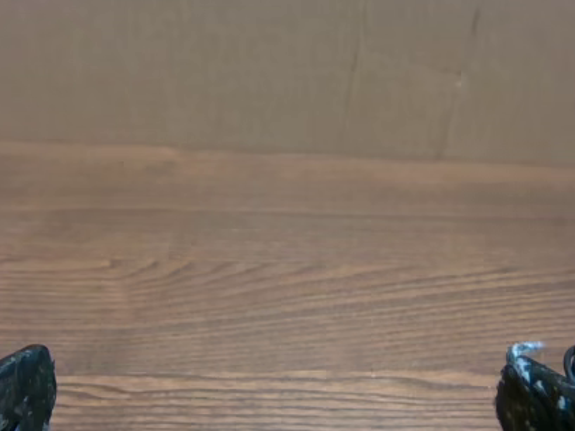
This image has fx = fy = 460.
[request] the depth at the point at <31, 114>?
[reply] about 57.5 centimeters
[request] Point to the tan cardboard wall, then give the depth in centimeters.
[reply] <281, 44>, 56.2 centimeters
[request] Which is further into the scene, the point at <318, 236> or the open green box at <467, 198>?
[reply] I don't see the open green box anywhere in the frame.
